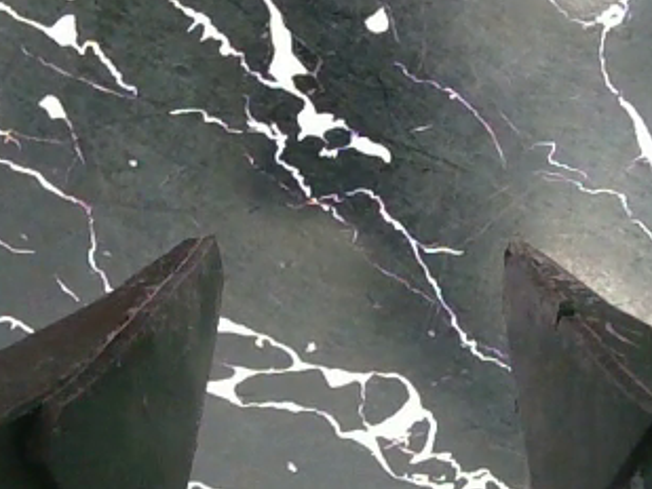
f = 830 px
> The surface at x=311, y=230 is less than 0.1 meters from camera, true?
No.
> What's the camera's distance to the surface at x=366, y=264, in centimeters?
22.6
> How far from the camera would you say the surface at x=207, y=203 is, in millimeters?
226
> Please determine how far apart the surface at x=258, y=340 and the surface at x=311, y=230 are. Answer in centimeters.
3.6
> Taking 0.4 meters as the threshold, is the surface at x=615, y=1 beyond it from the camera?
No.
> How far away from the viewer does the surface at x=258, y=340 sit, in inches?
9.4
